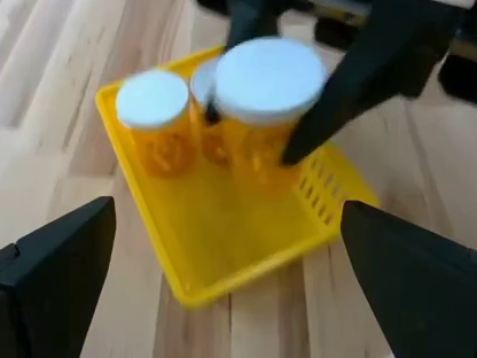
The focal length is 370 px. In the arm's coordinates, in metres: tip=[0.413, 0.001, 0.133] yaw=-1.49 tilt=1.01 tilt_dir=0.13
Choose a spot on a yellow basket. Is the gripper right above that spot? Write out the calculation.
Yellow basket: at (227, 233)
Where the gripper would land: (237, 328)
Offset right in the picture: about -0.003 m
Offset up in the picture: about 0.057 m
Picture right, in the arm's axes = (cos(yaw), sin(yaw)) = (cos(-1.49), sin(-1.49)) = (0.081, -0.997)
Picture up, in the arm's axes = (-sin(yaw), cos(yaw)) = (0.997, 0.081)
Move = offset right * picture right + offset up * picture up = -0.003 * (0.081, -0.997) + 0.057 * (0.997, 0.081) = (0.057, 0.008) m
New position = tip + move = (0.413, 0.001) + (0.057, 0.008) = (0.470, 0.009) m
Distance to move = sqrt(0.057^2 + 0.008^2) = 0.058 m
Lined up (within 0.02 m)? 0.058 >= 0.02, so no
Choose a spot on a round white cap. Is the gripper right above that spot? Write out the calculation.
Round white cap: at (154, 92)
Where the gripper would land: (237, 328)
Offset right in the picture: about -0.044 m
Offset up in the picture: about 0.118 m
Picture right, in the arm's axes = (cos(yaw), sin(yaw)) = (cos(-1.49), sin(-1.49)) = (0.081, -0.997)
Picture up, in the arm's axes = (-sin(yaw), cos(yaw)) = (0.997, 0.081)
Move = offset right * picture right + offset up * picture up = -0.044 * (0.081, -0.997) + 0.118 * (0.997, 0.081) = (0.114, 0.053) m
New position = tip + move = (0.413, 0.001) + (0.114, 0.053) = (0.527, 0.054) m
Distance to move = sqrt(0.114^2 + 0.053^2) = 0.126 m
Lined up (within 0.02 m)? 0.126 >= 0.02, so no
